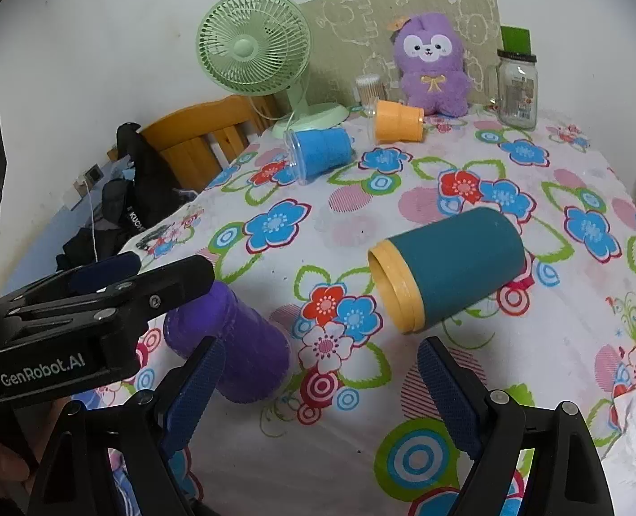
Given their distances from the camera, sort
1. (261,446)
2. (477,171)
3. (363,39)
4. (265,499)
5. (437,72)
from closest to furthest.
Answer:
1. (265,499)
2. (261,446)
3. (477,171)
4. (437,72)
5. (363,39)

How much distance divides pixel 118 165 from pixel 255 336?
117.2 centimetres

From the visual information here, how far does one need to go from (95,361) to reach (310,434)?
144 millimetres

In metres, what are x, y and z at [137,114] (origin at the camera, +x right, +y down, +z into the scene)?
(-0.704, -0.566, 0.802)

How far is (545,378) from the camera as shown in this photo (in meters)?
0.128

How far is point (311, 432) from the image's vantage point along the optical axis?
15.8 cm

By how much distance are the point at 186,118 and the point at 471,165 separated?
814 mm

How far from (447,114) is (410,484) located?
21.53 inches

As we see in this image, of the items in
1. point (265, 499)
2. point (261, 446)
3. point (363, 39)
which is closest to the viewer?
point (265, 499)

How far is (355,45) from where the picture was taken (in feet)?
1.551

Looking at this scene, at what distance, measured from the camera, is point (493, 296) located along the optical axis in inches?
7.28

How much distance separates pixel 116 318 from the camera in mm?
69

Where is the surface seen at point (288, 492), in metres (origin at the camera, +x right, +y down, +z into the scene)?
(-0.019, 0.151, 0.130)

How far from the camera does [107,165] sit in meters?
1.028

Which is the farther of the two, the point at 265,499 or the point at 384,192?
the point at 384,192

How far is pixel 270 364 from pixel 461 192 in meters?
0.263

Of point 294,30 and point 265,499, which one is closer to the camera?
point 265,499

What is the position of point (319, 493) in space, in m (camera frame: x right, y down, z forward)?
(0.001, 0.146, 0.126)

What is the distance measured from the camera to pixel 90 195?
92.5 cm

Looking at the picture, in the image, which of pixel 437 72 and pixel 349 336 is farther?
pixel 437 72

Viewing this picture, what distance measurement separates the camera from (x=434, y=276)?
0.512 ft

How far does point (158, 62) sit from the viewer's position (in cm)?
61.1

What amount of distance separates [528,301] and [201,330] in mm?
232
